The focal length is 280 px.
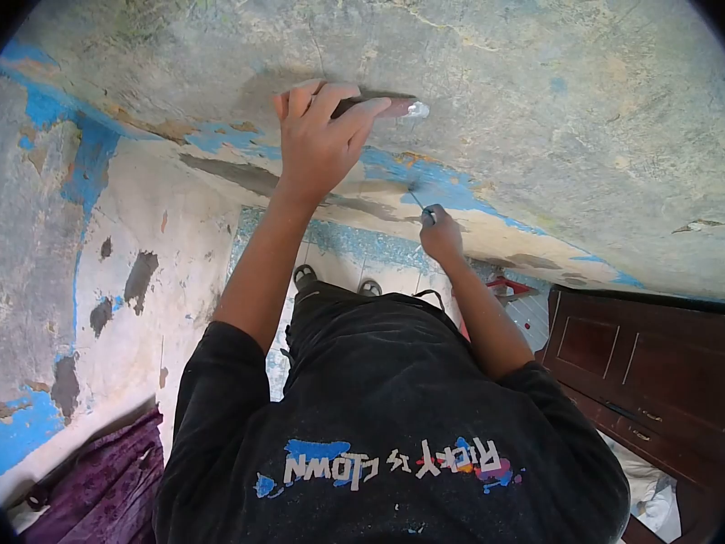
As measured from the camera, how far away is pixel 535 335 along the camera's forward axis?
1.053m

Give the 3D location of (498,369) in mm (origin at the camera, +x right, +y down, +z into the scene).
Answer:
(197, 139, 351)

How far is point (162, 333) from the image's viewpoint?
867 mm

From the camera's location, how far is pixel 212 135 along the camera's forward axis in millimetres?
467

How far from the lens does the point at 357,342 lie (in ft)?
1.089

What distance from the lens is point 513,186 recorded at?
1.369ft

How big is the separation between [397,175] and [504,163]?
23.0 centimetres

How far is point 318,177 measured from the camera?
0.271 metres

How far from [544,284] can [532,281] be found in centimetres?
11.3

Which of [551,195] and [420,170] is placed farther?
[420,170]

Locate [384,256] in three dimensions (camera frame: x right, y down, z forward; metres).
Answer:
(0.116, -0.082, 1.481)

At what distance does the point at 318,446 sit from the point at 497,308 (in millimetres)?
340

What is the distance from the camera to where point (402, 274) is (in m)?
1.472

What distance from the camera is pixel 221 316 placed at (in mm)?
302

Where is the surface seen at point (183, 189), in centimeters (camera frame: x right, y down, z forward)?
(-66.4, -31.2, 85.2)

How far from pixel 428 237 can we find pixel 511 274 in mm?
1290

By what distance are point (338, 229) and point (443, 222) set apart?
1012 mm

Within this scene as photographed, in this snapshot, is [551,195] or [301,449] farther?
[551,195]

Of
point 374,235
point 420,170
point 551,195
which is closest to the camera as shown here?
point 551,195

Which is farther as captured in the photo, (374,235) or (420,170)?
(374,235)

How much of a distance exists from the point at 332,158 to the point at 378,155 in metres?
0.232

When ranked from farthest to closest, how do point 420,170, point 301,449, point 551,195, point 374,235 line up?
point 374,235 > point 420,170 > point 551,195 > point 301,449

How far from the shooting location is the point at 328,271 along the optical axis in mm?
1459
